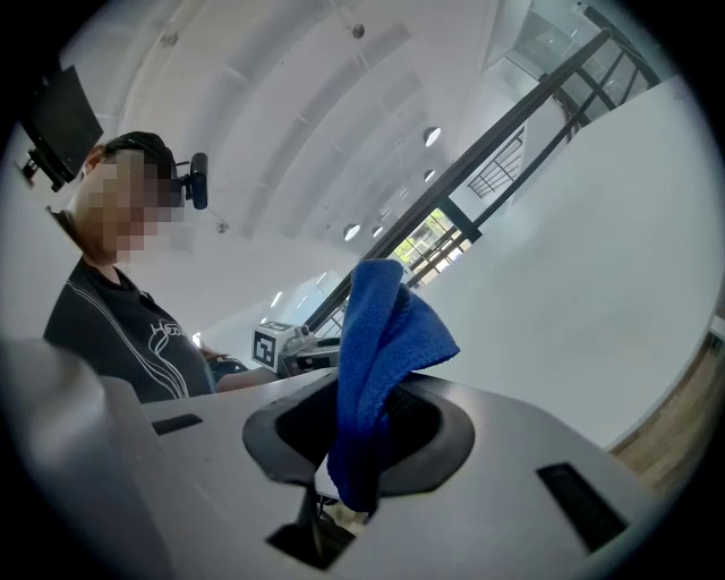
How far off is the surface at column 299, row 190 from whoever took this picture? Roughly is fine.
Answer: Around 3.5m.
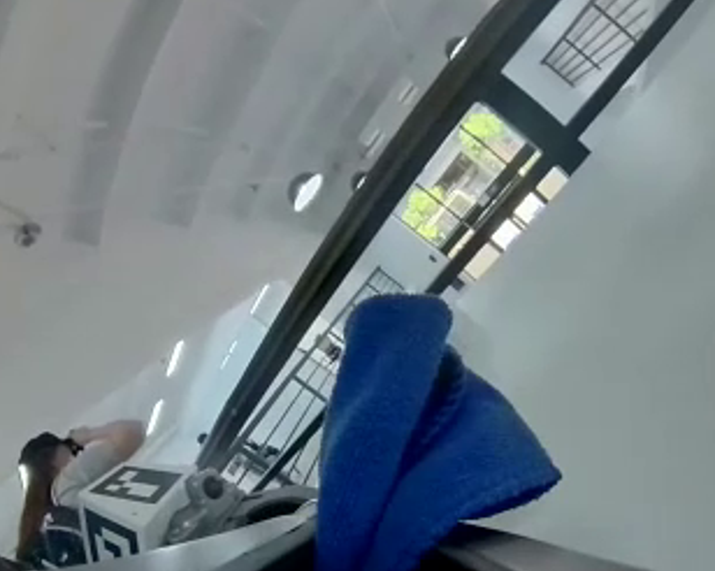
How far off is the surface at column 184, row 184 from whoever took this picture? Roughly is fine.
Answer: Around 4.0m.
